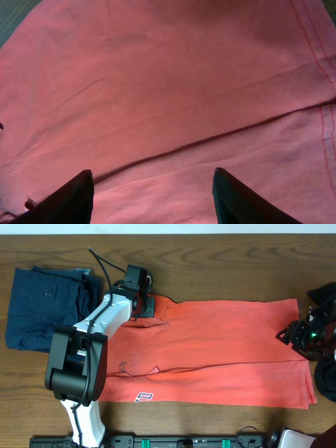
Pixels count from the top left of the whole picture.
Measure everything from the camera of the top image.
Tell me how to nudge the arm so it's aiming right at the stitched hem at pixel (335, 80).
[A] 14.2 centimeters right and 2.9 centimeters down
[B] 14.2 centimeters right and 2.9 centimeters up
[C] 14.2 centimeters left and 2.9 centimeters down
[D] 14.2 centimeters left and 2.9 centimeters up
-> B
